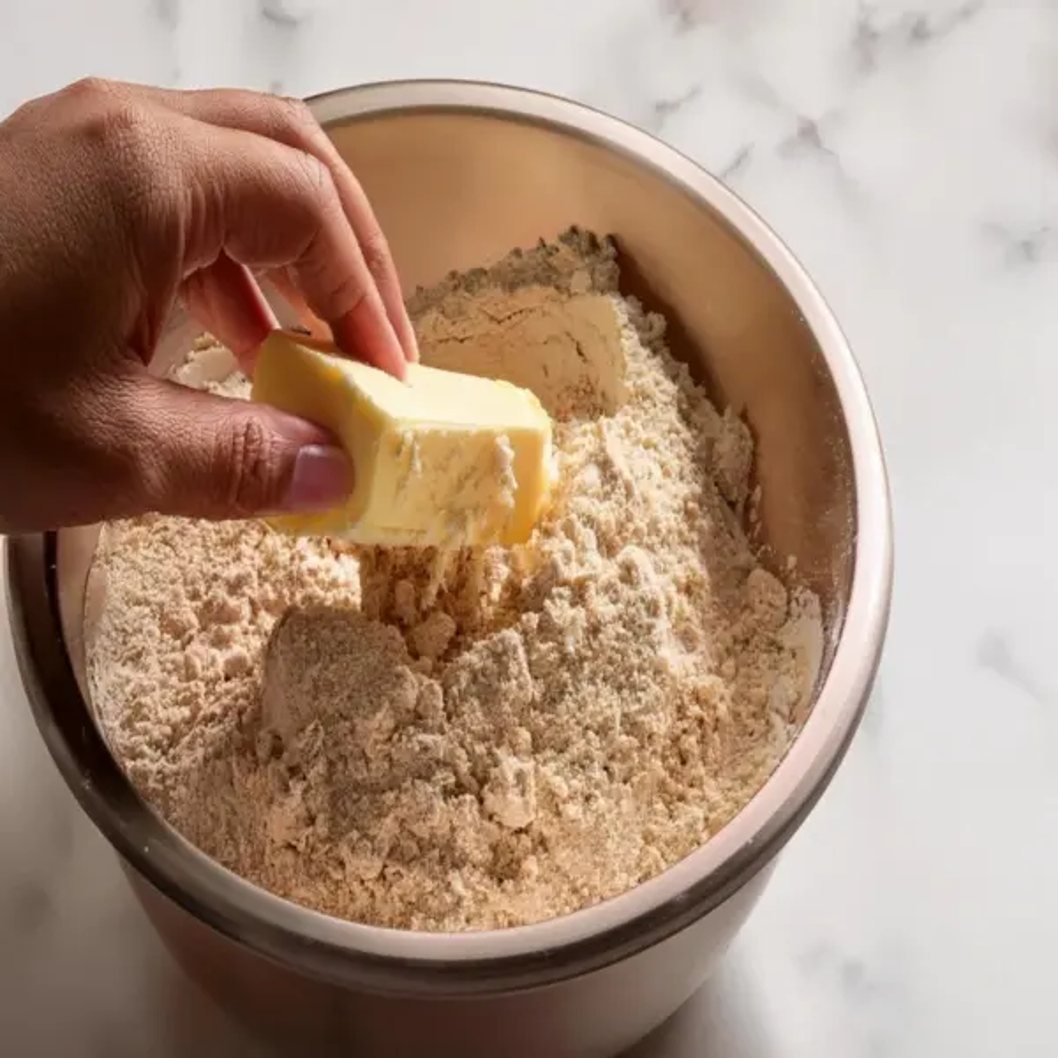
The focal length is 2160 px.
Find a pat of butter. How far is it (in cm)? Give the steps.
Location: (415, 448)
Endpoints: (256, 381), (545, 501)
Apparent size = √((545 − 256)² + (501 − 381)²) = 313 px
Actual size ≈ 7.0 cm
Distance from the camera = focal length × actual size / apparent size = 2160 × 7.0 / 313 = 48.3 cm
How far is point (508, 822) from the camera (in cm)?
48.3
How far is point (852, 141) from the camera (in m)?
0.688
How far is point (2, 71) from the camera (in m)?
0.676
